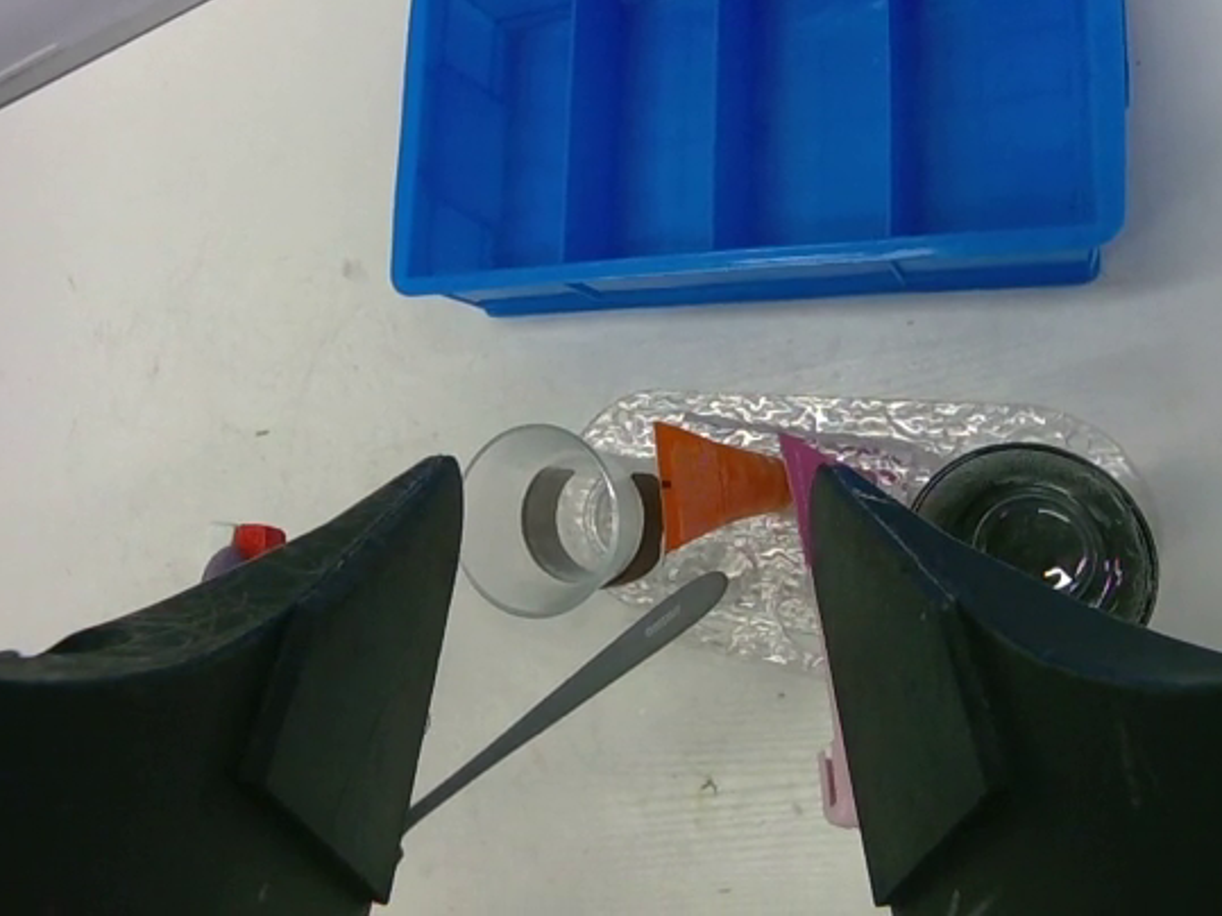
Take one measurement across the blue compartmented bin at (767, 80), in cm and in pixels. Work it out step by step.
True size ≈ 34.9 cm
Opposite edges: (405, 88), (1125, 48)
Apparent size = √((1125 − 405)² + (88 − 48)²) = 721 px
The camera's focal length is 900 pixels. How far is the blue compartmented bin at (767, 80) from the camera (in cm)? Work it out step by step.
Distance from the camera = focal length × true size / apparent size = 900 × 34.9 / 721 = 43.6 cm
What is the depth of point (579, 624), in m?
0.494
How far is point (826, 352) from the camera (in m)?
0.458
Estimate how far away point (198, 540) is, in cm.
62.3
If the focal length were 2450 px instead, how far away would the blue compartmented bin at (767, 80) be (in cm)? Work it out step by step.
Distance from the camera = focal length × true size / apparent size = 2450 × 34.9 / 721 = 118.6 cm
